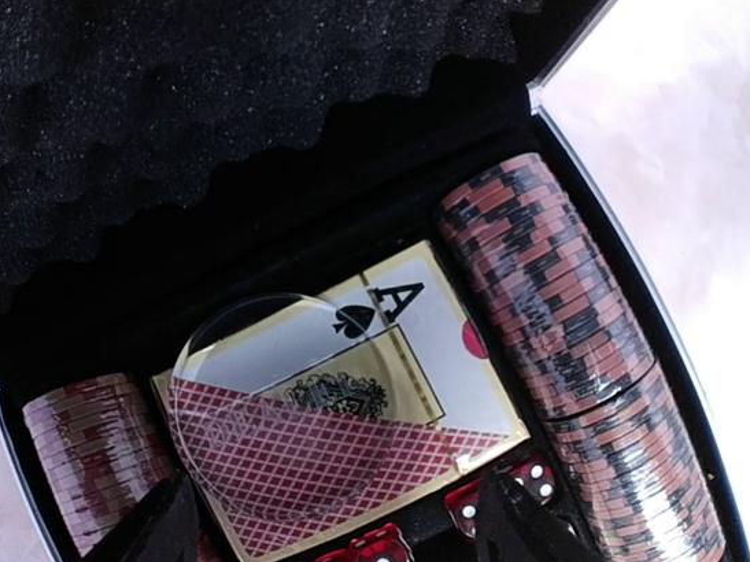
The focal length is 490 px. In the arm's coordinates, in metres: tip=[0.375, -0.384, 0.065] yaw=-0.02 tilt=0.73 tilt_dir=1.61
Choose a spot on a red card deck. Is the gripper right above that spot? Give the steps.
Red card deck: pixel (340, 459)
Where the gripper would land: (339, 478)
Error right in the picture ≈ 0.001 m
Error up in the picture ≈ 0.005 m
Picture right, in the arm's axes = (cos(yaw), sin(yaw)) = (cos(-0.02), sin(-0.02)) = (1.000, -0.020)
Picture up, in the arm's axes = (-sin(yaw), cos(yaw)) = (0.020, 1.000)
Move = error right · picture right + error up · picture up = 0.001 · (1.000, -0.020) + 0.005 · (0.020, 1.000) = (0.001, 0.005) m
Target = tip + move = (0.375, -0.384) + (0.001, 0.005) = (0.376, -0.379) m
Distance to move = √(0.001² + 0.005²) = 0.005 m
Lined up (within 0.02 m)? 0.005 < 0.02, so yes
